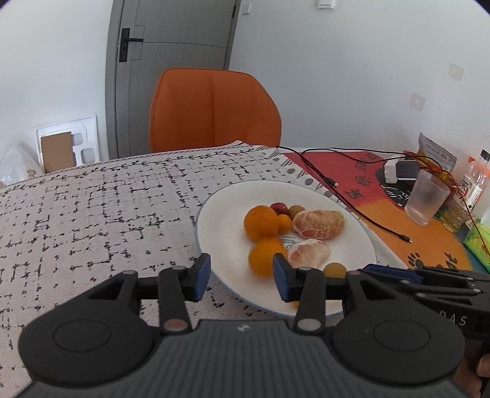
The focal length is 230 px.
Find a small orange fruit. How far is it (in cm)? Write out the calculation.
Position in the image: (284, 221)
Opposite edges: (284, 214), (285, 233)
Span in the image = √((285 - 284)² + (233 - 214)²) = 19 px
Actual span ≈ 2.3 cm
Depth = focal length · actual span / span in the image = 230 · 2.3 / 19 = 27.8 cm
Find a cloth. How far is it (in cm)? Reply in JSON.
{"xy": [75, 227], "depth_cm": 22.6}
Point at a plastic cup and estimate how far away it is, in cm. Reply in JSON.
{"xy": [429, 194], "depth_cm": 35.9}
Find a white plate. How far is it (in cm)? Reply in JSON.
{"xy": [220, 232], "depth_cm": 24.7}
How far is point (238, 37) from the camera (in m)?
1.316
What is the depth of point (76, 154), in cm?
123.0
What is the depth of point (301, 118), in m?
1.054
